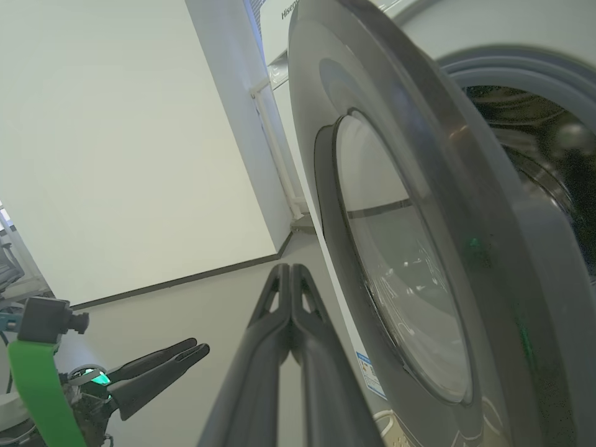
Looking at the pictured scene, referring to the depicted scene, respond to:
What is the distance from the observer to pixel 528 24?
245 millimetres

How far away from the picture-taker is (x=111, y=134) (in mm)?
1527

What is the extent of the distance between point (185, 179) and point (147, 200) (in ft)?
0.878

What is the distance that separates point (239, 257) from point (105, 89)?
108.0 cm

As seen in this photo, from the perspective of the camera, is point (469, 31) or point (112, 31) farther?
point (112, 31)

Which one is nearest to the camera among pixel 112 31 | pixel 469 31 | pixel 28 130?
pixel 469 31

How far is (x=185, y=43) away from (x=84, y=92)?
614 millimetres

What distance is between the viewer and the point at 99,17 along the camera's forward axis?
1.295 m

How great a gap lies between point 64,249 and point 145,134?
953 mm

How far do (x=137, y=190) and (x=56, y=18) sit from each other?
890mm

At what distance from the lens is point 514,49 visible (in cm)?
25.7

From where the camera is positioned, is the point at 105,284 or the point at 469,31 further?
the point at 105,284

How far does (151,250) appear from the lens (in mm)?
1690

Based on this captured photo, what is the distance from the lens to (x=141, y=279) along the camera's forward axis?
5.761 ft

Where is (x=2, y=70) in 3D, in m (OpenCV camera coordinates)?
(-1.556, -0.810, 1.429)

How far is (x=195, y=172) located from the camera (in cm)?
153.0

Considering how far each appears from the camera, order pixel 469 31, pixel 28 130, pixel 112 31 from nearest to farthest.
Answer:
pixel 469 31
pixel 112 31
pixel 28 130

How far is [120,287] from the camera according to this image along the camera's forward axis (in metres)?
1.790

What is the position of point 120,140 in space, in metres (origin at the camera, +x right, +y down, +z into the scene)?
(-0.944, -0.442, 1.537)

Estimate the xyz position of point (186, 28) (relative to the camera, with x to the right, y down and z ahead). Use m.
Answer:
(-0.481, -0.845, 1.258)

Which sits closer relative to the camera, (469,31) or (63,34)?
(469,31)

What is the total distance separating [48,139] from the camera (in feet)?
5.059

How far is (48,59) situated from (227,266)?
4.554ft
